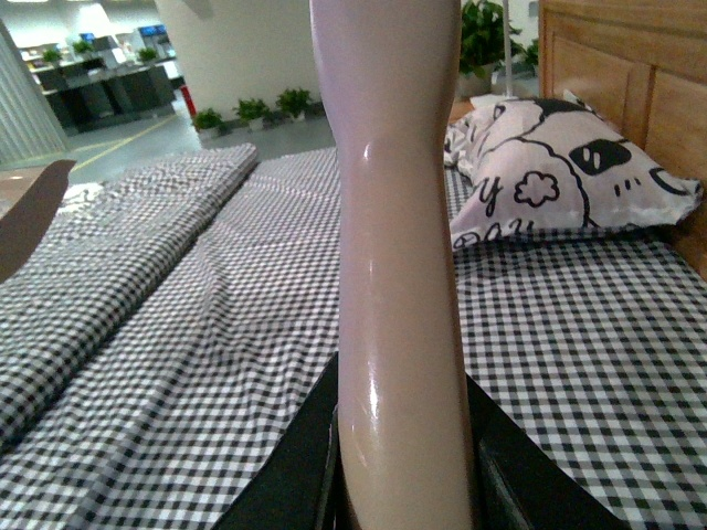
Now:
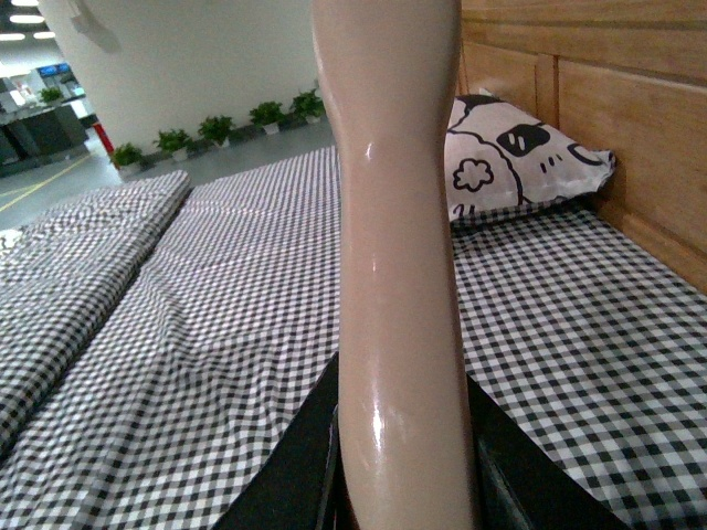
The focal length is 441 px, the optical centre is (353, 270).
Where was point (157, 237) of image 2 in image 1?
[218, 209]
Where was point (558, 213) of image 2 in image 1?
[628, 241]
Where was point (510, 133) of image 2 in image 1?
[586, 147]
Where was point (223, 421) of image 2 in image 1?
[246, 404]
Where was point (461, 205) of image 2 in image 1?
[518, 220]
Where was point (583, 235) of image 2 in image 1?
[651, 270]
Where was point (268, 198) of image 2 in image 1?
[329, 182]
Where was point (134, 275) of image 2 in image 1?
[191, 243]
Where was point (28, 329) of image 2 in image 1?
[90, 284]
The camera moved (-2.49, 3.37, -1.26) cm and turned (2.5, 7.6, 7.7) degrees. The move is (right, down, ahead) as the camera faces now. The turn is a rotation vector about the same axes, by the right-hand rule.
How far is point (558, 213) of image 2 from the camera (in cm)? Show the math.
In image 1: (628, 241)
Lens distortion: small
Without the rotation = (628, 241) rotated by (-2.5, -7.6, -7.7) degrees = (547, 231)
Shift in y = 231 - 213 = 18 px
Pixels from centre = 231 - 270 = -39 px
Depth = (focal length * move down - pixels from centre * move ahead) / shift = (441 * 3.37 - (-39) * (-1.26)) / 18 = (1486.17 - 49.14) / 18 = 1437.03 / 18 = 79.8 cm
